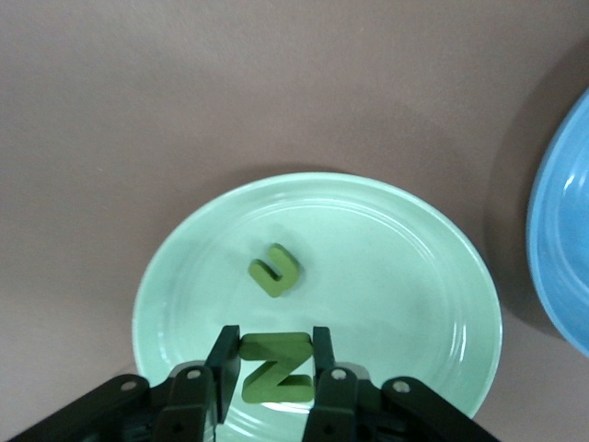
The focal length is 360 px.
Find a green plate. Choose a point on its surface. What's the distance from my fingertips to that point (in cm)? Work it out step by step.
Where the fingertips would meet: pixel (275, 359), depth: about 16.4 cm
Green plate: pixel (399, 285), depth: about 20.3 cm
Forward = object depth - fingertip depth = 20.3 - 16.4 = 3.9 cm
Right of the fingertips: about 6.9 cm
Down from the fingertips: about -2.8 cm
Total distance = sqrt(forward^2 + right^2 + down^2) = sqrt(3.9^2 + 6.9^2 + (-2.8)^2) = 8.4 cm
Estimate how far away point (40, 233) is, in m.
0.205
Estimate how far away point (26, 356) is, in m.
0.230
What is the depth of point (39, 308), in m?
0.220
